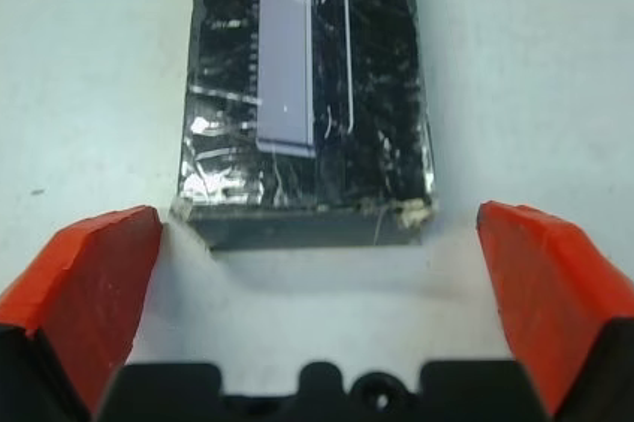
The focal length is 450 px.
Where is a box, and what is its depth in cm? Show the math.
Location: (307, 144)
Endpoints: (189, 67), (420, 67)
Apparent size = 420 - 189 = 231 px
True size ≈ 6.3 cm
Distance = focal length · true size / apparent size = 450 · 6.3 / 231 = 12.3 cm
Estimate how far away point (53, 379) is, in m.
0.08
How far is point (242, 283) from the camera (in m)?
0.13
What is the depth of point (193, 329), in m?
0.12
